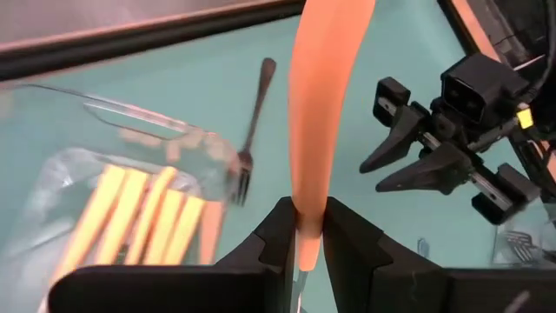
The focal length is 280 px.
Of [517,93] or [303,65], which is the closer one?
[303,65]

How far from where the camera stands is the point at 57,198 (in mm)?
251

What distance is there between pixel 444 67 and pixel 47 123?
63.8 cm

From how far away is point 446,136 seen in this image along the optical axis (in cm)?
27.2

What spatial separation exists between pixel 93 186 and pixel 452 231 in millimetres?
506

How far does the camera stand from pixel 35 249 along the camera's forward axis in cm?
23.6

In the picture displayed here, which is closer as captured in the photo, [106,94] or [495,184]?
[495,184]

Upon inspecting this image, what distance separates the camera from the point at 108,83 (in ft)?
0.968

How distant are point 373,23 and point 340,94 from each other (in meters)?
0.513

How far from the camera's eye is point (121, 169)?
26.2cm

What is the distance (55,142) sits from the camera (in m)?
0.263

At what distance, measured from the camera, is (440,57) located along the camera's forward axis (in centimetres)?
55.7

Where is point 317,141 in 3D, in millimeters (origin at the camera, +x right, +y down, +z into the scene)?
(10, -5, 76)

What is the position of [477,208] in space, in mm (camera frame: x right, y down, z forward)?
(192, 48, 272)

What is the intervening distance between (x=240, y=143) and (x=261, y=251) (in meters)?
0.284

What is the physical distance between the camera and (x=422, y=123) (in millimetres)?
285

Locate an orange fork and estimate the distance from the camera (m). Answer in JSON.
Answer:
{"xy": [326, 103], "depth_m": 0.069}

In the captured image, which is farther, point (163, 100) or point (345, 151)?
point (345, 151)
